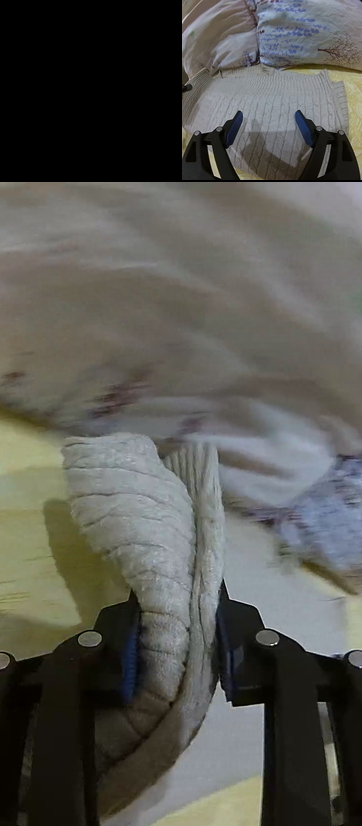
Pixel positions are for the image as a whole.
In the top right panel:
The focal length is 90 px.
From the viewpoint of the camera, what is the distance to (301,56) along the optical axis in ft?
0.57

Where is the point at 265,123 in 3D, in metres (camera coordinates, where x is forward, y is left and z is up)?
(0.128, 0.010, -0.053)

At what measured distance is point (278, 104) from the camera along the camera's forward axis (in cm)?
14.8

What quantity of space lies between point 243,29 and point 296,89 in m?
0.21

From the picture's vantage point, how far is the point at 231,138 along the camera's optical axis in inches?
2.61

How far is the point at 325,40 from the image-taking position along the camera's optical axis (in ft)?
0.42

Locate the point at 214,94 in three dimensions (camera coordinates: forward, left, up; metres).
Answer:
(0.202, 0.165, -0.013)

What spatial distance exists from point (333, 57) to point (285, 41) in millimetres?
120

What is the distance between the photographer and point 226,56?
21.8cm

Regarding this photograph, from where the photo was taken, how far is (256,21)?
0.17m

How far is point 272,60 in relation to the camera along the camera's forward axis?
0.675 ft

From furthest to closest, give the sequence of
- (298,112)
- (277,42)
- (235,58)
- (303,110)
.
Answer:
(235,58) → (277,42) → (303,110) → (298,112)

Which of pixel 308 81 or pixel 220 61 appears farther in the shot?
pixel 220 61

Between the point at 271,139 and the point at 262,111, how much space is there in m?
0.05

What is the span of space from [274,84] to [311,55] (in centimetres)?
11.0

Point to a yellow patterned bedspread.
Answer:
(359,105)

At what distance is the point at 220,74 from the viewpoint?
0.870 ft

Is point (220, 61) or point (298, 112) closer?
point (298, 112)
